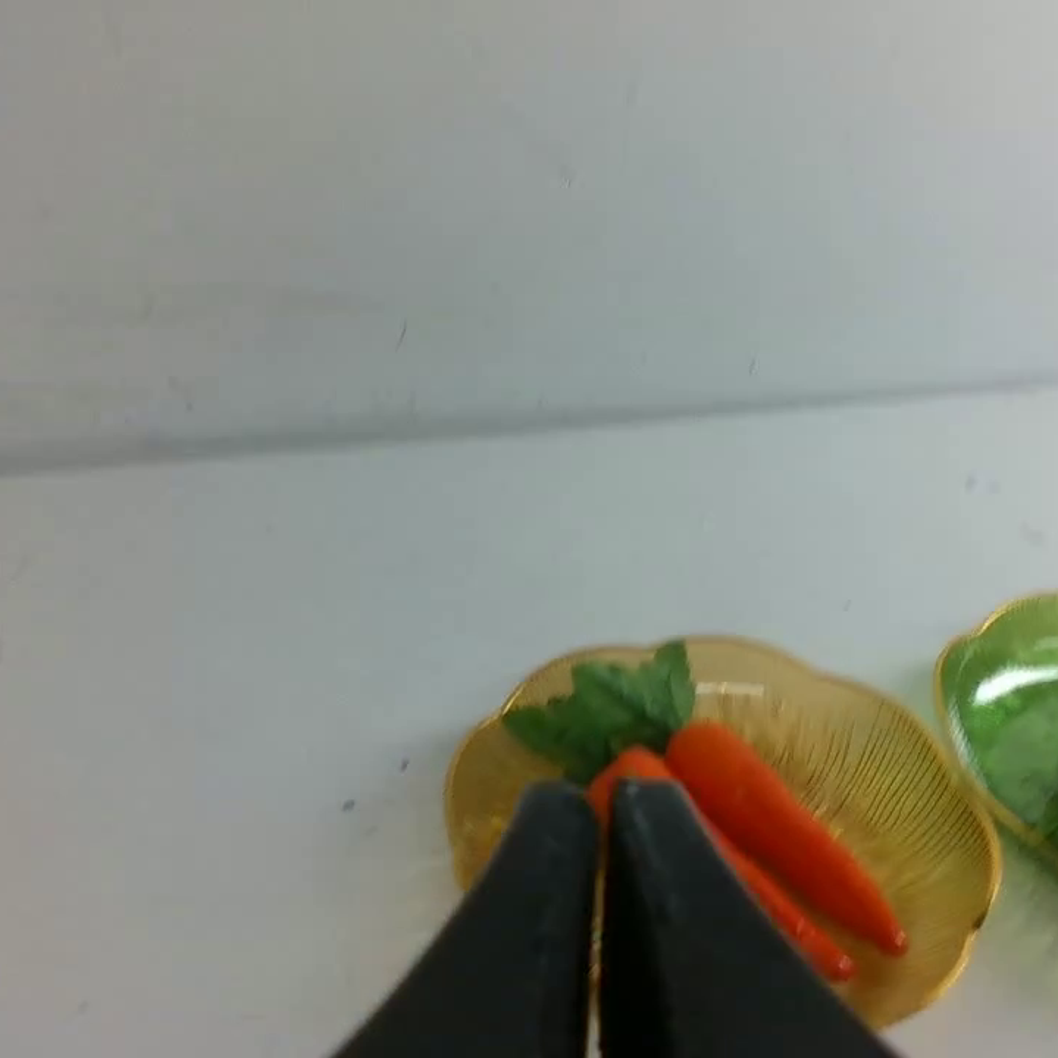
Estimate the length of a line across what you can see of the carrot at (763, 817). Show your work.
True size ≈ 13.5 cm
Endpoints: (677, 731), (901, 954)
Size in pixels = √((901 − 677)² + (954 − 731)²) = 316 px
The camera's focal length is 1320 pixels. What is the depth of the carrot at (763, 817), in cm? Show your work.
Distance from the camera = focal length × true size ÷ size in pixels = 1320 × 13.5 ÷ 316 = 56.4 cm
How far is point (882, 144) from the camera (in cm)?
91.4
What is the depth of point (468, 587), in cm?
79.3
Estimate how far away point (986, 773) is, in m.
0.670
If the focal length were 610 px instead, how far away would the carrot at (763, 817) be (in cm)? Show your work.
Distance from the camera = focal length × true size ÷ size in pixels = 610 × 13.5 ÷ 316 = 26.1 cm
